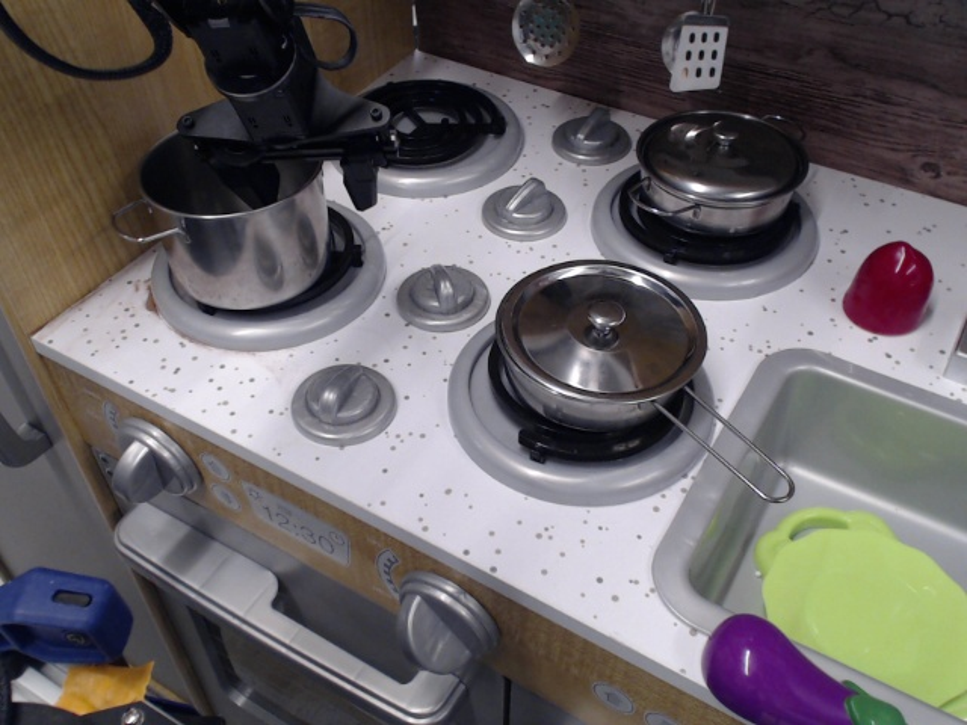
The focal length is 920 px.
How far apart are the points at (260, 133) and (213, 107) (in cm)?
3.4
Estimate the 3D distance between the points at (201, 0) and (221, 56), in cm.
2.3
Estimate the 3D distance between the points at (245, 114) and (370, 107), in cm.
5.8
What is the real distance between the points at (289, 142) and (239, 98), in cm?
4.3
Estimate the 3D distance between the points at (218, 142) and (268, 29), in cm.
8.9
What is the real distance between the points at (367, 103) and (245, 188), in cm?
8.2
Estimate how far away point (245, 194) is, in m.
0.47
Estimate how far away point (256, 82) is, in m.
0.39
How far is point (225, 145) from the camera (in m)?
0.45
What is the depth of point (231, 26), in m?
0.36
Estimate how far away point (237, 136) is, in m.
0.43
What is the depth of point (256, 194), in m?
0.47
